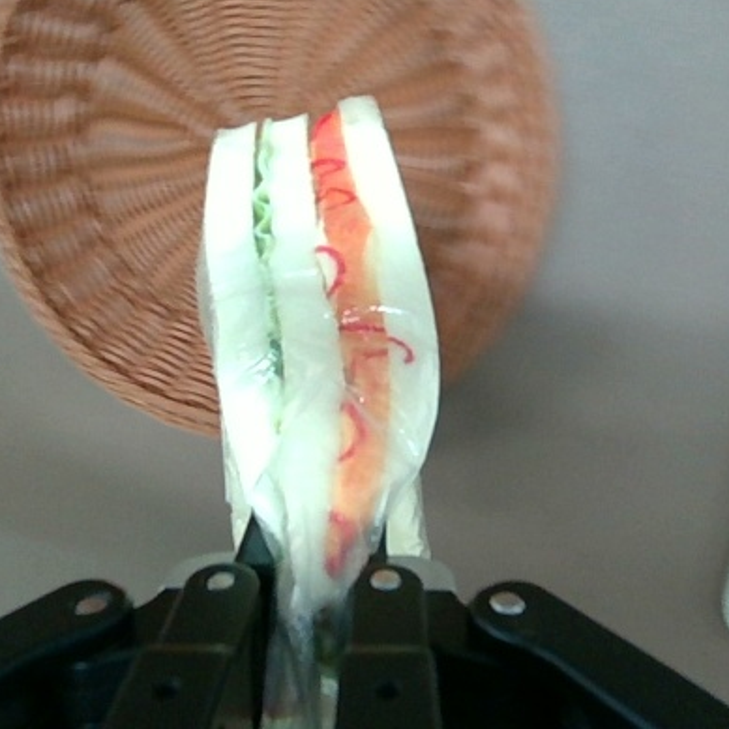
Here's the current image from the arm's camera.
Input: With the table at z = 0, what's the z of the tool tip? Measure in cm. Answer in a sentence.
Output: The drop is 24.5cm.
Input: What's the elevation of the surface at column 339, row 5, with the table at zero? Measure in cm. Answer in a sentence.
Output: Its height is 1.5cm.
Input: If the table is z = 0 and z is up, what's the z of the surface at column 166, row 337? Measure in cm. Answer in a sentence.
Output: Its height is 2.5cm.
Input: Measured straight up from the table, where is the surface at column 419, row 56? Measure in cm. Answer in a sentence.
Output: Its height is 1.7cm.
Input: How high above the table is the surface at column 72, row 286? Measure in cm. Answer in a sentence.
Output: It's 3.9cm up.
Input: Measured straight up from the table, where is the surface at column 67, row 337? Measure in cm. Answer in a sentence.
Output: Its height is 5.6cm.
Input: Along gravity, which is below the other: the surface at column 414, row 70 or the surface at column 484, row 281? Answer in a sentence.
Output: It's the surface at column 414, row 70.
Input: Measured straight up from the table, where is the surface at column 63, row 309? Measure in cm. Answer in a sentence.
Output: Its height is 4.9cm.
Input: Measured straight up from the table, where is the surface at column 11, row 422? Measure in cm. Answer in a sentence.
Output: Its height is 0.0cm.
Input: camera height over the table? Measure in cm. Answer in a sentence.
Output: It's 39.0cm up.
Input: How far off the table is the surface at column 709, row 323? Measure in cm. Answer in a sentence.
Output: It's 0.0cm up.
